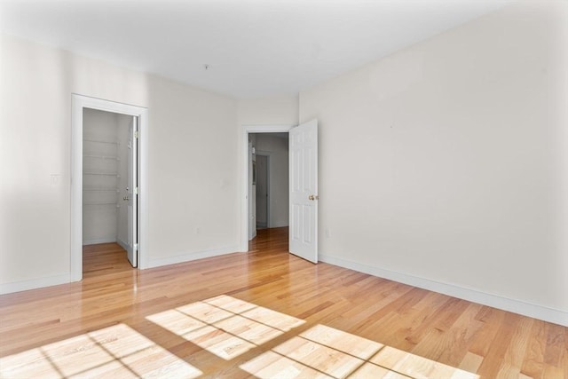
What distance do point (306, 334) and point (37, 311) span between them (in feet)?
7.45

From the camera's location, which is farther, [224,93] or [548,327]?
[224,93]

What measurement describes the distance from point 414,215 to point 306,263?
162cm

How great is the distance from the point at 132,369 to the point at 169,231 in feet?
8.13

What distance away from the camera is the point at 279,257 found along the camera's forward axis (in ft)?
13.8

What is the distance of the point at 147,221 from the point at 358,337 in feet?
9.82

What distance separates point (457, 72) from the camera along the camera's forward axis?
2.64 metres

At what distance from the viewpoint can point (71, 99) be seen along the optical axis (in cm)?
309

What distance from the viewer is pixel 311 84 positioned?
406 centimetres

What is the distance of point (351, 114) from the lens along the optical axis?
361 cm

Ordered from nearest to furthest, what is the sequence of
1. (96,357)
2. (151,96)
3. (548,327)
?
(96,357), (548,327), (151,96)

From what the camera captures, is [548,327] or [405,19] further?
[405,19]

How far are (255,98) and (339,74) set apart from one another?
150 cm

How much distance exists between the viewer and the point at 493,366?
5.24 feet

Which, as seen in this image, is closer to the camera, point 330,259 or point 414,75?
point 414,75

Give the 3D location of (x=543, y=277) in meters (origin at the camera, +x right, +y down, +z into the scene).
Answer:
(2.04, 0.69, 2.16)

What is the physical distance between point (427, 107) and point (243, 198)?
2.98 m

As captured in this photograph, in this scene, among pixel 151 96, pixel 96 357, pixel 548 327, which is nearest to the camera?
pixel 96 357

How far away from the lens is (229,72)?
11.9 ft

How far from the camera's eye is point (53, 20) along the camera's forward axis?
8.29 ft

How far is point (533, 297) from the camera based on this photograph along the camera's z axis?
86.7 inches

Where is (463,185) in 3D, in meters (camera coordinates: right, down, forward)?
(1.69, -0.04, 2.59)

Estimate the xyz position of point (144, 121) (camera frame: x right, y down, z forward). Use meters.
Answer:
(-1.86, -0.91, 3.65)
